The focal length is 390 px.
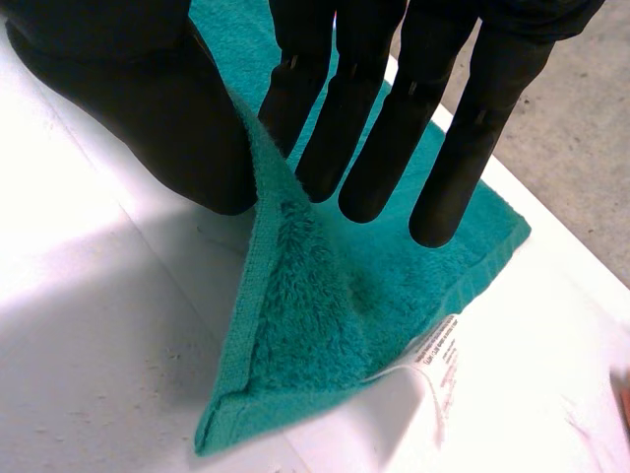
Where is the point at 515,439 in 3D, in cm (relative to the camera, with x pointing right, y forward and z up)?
(9.6, 18.1, -9.7)

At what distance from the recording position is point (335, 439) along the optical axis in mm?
130

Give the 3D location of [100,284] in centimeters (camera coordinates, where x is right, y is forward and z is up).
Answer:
(-6.5, 11.9, -1.6)

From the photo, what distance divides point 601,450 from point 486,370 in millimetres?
87

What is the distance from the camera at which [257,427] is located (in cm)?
11.7

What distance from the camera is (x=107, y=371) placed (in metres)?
0.11

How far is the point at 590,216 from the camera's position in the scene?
50.2 centimetres

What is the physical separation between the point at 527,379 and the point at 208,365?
18.5 centimetres

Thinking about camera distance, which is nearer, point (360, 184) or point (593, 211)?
point (360, 184)

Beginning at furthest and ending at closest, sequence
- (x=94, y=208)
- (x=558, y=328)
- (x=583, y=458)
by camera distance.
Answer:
(x=558, y=328) > (x=583, y=458) > (x=94, y=208)

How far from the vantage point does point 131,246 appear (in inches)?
5.14

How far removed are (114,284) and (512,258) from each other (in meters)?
0.30

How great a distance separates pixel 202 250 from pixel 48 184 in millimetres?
54

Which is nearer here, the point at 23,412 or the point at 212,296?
the point at 23,412

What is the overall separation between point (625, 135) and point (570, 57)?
11.5 cm

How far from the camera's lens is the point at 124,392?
0.11 metres

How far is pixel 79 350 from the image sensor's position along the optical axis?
0.349ft

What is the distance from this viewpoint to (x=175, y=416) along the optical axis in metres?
0.11

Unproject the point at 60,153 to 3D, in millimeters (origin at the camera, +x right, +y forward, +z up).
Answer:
(-89, 136, 28)

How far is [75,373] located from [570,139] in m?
0.58

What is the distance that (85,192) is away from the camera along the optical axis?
5.23 inches

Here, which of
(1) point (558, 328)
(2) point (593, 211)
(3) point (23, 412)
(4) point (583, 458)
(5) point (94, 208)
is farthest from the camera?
(2) point (593, 211)

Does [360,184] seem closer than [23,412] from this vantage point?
No
